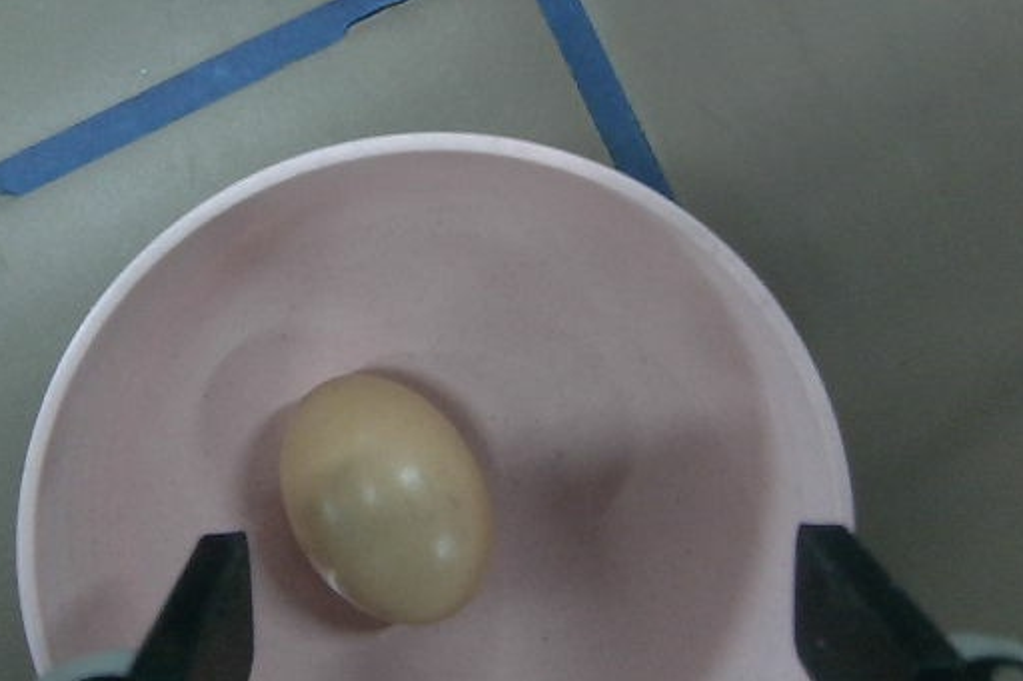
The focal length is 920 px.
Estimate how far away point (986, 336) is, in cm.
23.1
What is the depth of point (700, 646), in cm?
19.1
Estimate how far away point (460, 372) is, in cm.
22.5
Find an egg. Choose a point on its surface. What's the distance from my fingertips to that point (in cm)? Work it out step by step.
Where the fingertips would meet: at (516, 556), depth ~ 16.0 cm
Egg: at (388, 510), depth ~ 19.2 cm
Forward = object depth - fingertip depth = 19.2 - 16.0 = 3.2 cm
Right of the fingertips ~ -2.4 cm
Down from the fingertips ~ 0.2 cm
Total distance = sqrt(forward**2 + right**2 + down**2) = sqrt(3.2**2 + (-2.4)**2 + 0.2**2) = 4.0 cm
